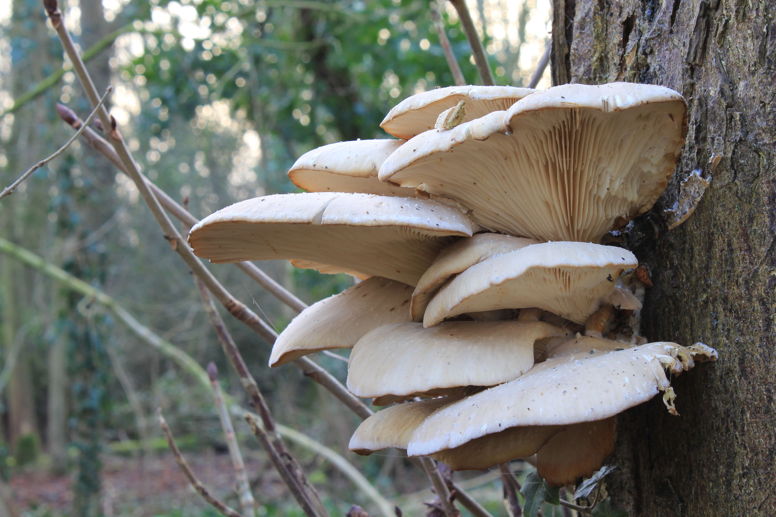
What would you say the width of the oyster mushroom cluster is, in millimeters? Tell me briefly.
166 mm or so.
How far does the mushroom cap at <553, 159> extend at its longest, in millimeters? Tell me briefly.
114 mm, roughly.
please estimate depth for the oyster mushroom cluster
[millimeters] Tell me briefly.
That's 229 mm.
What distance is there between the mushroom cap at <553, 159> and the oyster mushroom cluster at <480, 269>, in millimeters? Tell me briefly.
Close to 54 mm.
